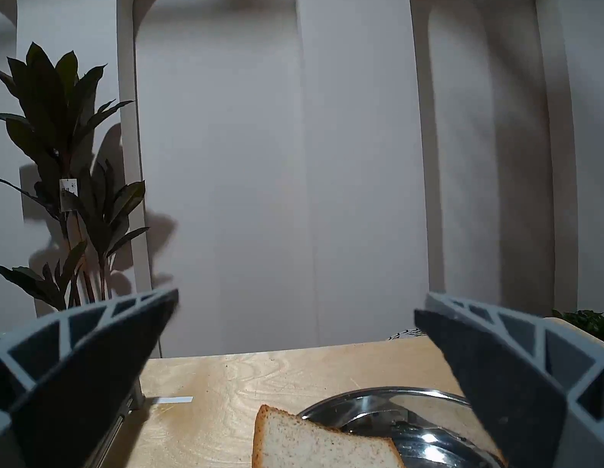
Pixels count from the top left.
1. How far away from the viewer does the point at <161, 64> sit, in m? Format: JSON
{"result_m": 1.645}
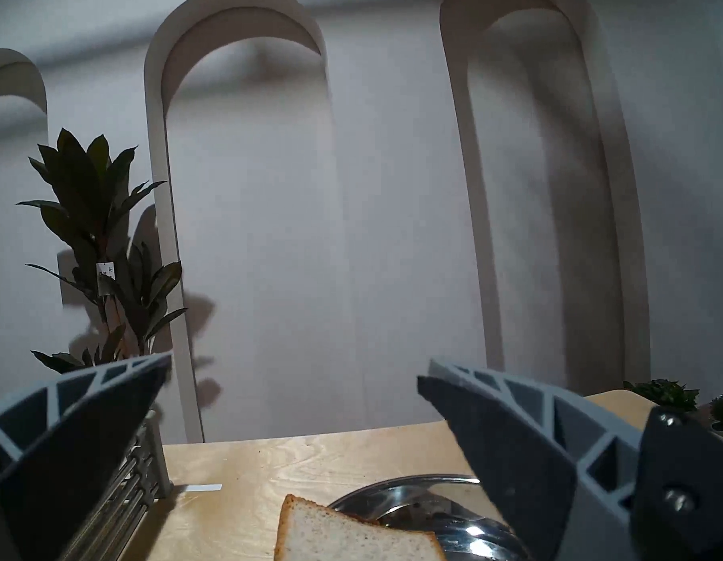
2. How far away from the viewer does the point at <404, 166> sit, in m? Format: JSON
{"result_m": 1.580}
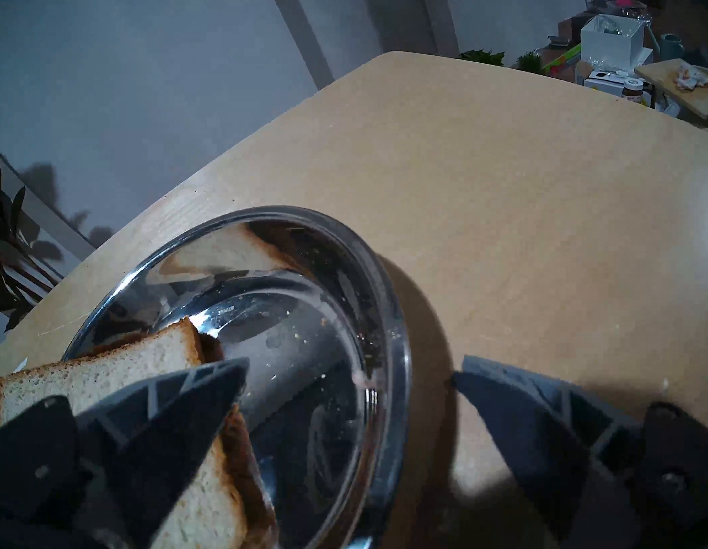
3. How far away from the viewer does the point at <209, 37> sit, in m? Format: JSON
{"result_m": 1.091}
